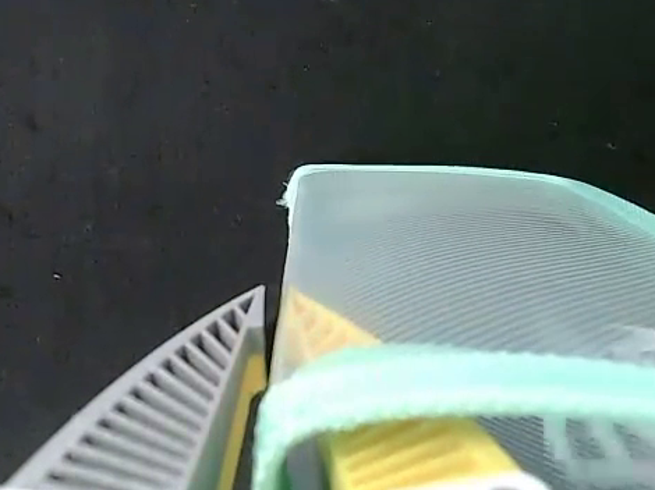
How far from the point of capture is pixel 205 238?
0.817ft

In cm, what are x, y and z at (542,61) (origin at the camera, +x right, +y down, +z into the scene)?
(8.5, -7.2, 25.0)

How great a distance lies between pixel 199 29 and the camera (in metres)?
0.247

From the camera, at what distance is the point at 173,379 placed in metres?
0.099

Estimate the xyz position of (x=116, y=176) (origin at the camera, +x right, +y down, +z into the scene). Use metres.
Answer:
(-0.084, -0.027, 0.248)

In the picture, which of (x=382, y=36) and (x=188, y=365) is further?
(x=382, y=36)

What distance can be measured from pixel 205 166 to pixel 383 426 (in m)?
0.174

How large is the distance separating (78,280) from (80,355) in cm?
3.0

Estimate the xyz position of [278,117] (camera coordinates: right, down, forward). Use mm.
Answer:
(-20, -51, 248)

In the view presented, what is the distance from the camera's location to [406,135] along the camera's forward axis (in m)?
0.250

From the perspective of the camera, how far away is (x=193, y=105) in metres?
0.248

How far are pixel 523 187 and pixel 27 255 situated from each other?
0.196 metres

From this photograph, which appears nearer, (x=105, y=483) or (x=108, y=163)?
(x=105, y=483)

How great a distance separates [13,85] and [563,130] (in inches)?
8.65

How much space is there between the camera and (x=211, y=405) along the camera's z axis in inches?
3.69

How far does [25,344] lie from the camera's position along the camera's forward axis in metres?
0.250

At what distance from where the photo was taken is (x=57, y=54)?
0.811ft

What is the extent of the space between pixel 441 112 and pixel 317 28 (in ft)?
0.195

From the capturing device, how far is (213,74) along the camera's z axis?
0.248 meters

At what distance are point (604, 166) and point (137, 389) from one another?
0.215 metres
